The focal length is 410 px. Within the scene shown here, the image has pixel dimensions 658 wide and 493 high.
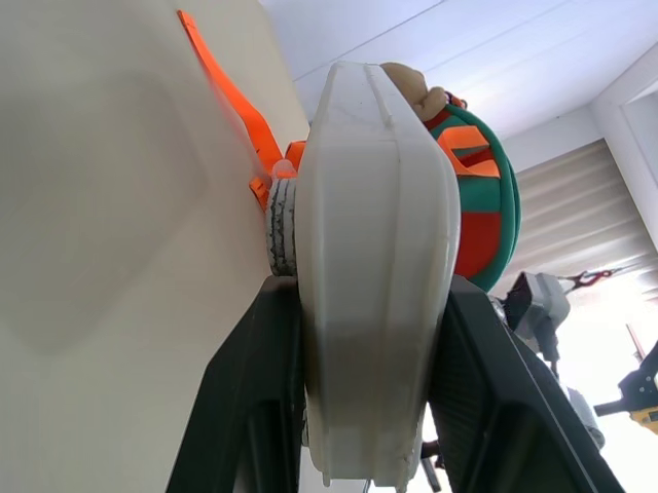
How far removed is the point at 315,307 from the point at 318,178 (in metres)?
0.02

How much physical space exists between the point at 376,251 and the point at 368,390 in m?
0.03

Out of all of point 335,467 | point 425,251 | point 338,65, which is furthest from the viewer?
point 338,65

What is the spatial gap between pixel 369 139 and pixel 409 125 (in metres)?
0.01

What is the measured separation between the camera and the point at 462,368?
0.06m

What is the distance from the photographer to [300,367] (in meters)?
0.07

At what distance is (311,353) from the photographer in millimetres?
70

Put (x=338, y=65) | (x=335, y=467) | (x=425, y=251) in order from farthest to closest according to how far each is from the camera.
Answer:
(x=338, y=65), (x=335, y=467), (x=425, y=251)

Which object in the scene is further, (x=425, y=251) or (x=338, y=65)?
(x=338, y=65)

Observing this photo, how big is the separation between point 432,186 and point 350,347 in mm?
29

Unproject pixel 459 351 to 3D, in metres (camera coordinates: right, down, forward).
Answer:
(0.020, 0.016, 0.062)

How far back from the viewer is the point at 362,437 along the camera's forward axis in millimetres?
81

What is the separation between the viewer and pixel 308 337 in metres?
0.07

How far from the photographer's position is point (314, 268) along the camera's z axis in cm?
6.3

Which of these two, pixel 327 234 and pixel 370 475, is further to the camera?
pixel 370 475

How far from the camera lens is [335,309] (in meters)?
0.06

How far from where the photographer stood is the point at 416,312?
6.4 cm

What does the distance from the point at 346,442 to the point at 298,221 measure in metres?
0.05

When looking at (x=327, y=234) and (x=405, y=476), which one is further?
(x=405, y=476)

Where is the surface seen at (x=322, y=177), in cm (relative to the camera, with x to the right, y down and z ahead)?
(-0.1, -1.1, 6.2)

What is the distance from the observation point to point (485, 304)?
6.8cm

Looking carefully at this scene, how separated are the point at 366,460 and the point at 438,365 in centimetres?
3.2

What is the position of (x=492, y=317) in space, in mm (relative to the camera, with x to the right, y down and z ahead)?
(26, 11, 65)
